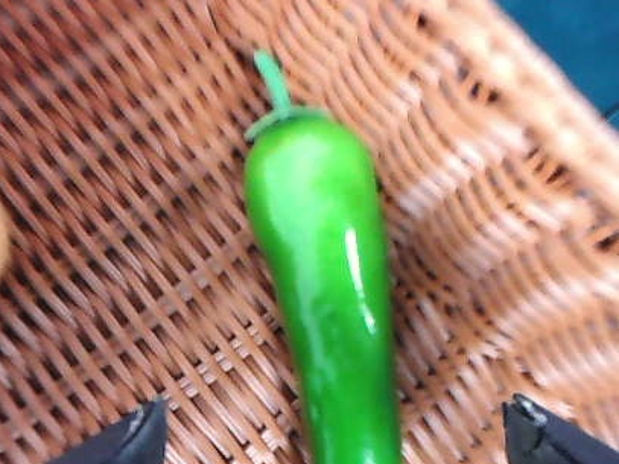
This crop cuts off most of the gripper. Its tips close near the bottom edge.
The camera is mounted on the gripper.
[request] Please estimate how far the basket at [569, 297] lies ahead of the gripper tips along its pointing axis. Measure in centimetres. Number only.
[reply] 4.8
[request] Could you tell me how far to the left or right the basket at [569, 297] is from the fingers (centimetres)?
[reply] right by 5.4
